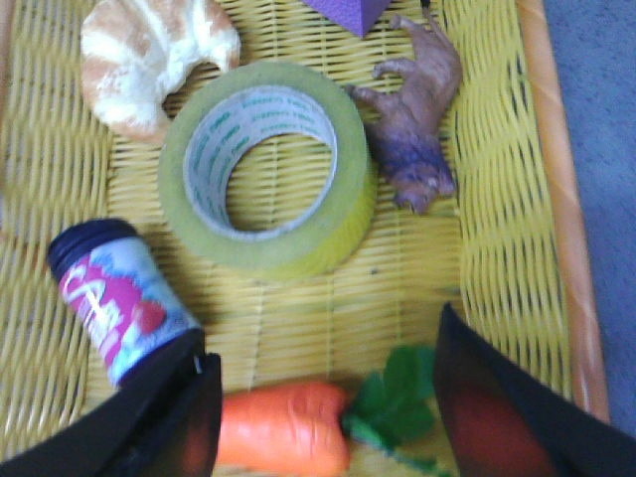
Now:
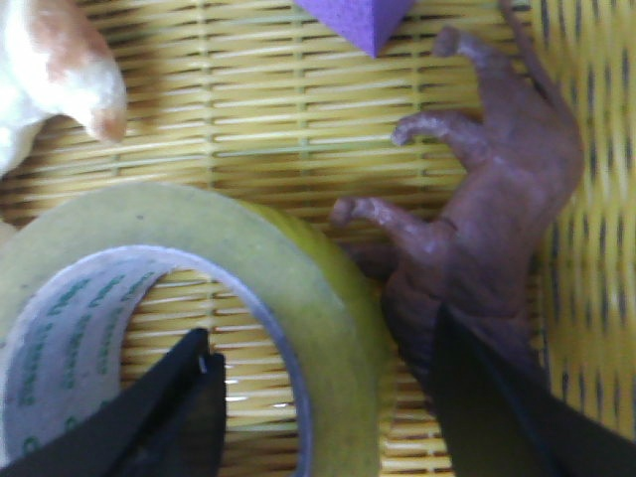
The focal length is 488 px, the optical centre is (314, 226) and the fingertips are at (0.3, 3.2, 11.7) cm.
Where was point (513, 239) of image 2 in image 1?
[429, 99]
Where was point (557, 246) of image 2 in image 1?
[457, 123]
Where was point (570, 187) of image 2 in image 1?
[456, 80]
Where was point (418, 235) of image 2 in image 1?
[384, 98]
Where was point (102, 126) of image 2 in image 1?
[230, 61]
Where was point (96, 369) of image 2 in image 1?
[216, 187]
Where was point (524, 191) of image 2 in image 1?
[433, 79]
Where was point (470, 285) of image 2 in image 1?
[409, 119]
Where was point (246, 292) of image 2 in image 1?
[308, 98]
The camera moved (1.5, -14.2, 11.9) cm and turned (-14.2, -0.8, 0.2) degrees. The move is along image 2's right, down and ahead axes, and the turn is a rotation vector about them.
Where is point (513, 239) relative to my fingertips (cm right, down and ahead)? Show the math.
Same point in image 1: (429, 99)
Lens distortion: small
Without the rotation = (429, 99) rotated by (14.2, 0.8, -0.2) degrees = (448, -43)
Disparity in y = -43 - 239 = -282 px
Pixels from centre = -43 - 226 = -269 px
Depth = (focal length × move down - pixels from centre × move ahead) / disparity = (488 × (-14.2) - (-269) × 11.9) / (-282) = (-6929.6 - (-3201.1)) / (-282) = -3728.5 / (-282) = 13.2 cm
Right of the camera = (x - centre x) × depth / focal length = (513 - 314) × 13.2 / 488 = 5.4 cm
Down from the camera = (y - centre y) × depth / focal length = (239 - 226) × 13.2 / 488 = 0.4 cm
From the fingertips = (right, down, depth) - fingertips = (5.4, 0.4, 13.2) - (0.3, 3.2, 11.7) = (5.1, -2.8, 1.5) cm
Between the fingers? no
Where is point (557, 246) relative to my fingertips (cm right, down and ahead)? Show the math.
Same point in image 1: (457, 123)
Lens distortion: small
Without the rotation = (457, 123) rotated by (14.2, 0.8, -0.2) degrees = (477, -15)
Disparity in y = -15 - 246 = -261 px
Pixels from centre = -15 - 226 = -241 px
Depth = (focal length × move down - pixels from centre × move ahead) / disparity = (488 × (-14.2) - (-241) × 11.9) / (-261) = (-6929.6 - (-2867.9)) / (-261) = -4061.7 / (-261) = 15.6 cm
Right of the camera = (x - centre x) × depth / focal length = (557 - 314) × 15.6 / 488 = 7.8 cm
Down from the camera = (y - centre y) × depth / focal length = (246 - 226) × 15.6 / 488 = 0.6 cm
From the fingertips = (right, down, depth) - fingertips = (7.8, 0.6, 15.6) - (0.3, 3.2, 11.7) = (7.5, -2.6, 3.9) cm
Between the fingers? no
